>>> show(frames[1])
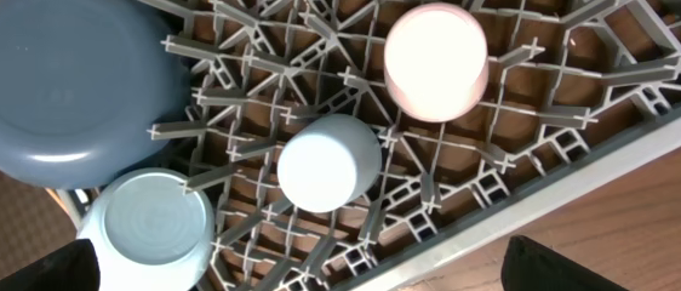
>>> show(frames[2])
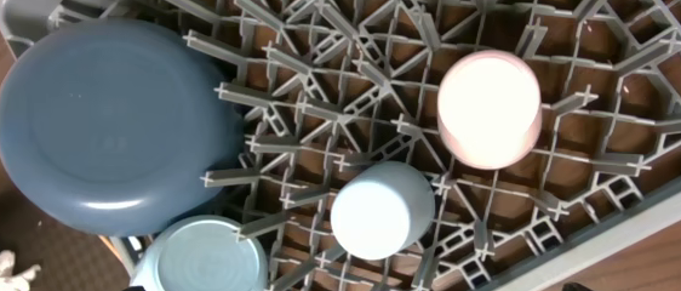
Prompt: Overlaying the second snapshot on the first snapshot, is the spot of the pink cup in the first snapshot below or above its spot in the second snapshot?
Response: Above.

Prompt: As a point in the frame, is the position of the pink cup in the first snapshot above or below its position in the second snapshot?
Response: Above.

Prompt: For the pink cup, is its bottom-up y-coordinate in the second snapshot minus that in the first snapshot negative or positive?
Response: Negative.

